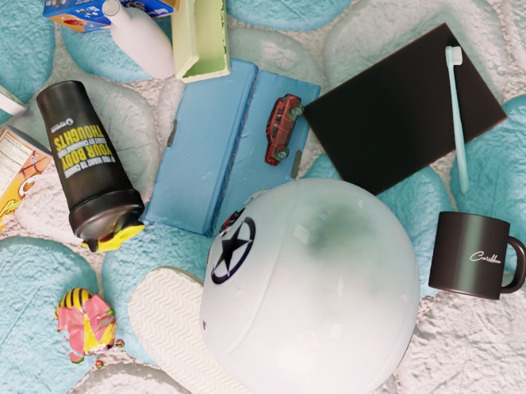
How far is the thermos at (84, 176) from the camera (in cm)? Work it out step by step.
Edge pixels: (42, 89), (120, 246)
Actual span parallel to the image plane ≈ 22.5 cm
Apparent span = √((120 − 42)² + (246 − 89)²) = 175 px
Focal length ≈ 730 px
Depth = focal length × actual span ÷ apparent span = 730 × 22.5 ÷ 175 = 93.9 cm
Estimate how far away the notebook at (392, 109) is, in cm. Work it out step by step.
Edge pixels: (329, 159), (477, 70)
Actual span parallel to the image plane ≈ 21.4 cm
Apparent span = √((477 − 329)² + (159 − 70)²) = 173 px
Depth = focal length × actual span ÷ apparent span = 730 × 21.4 ÷ 173 = 90.3 cm
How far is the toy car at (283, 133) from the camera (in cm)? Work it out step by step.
Edge pixels: (292, 94), (269, 164)
Actual span parallel to the image plane ≈ 9.0 cm
Apparent span = √((292 − 269)² + (164 − 94)²) = 74 px
Depth = focal length × actual span ÷ apparent span = 730 × 9.0 ÷ 74 = 88.8 cm
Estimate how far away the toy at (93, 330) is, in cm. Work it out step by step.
Edge pixels: (73, 288), (98, 355)
Actual span parallel to the image plane ≈ 9.0 cm
Apparent span = √((98 − 73)² + (355 − 288)²) = 72 px
Depth = focal length × actual span ÷ apparent span = 730 × 9.0 ÷ 72 = 91.2 cm
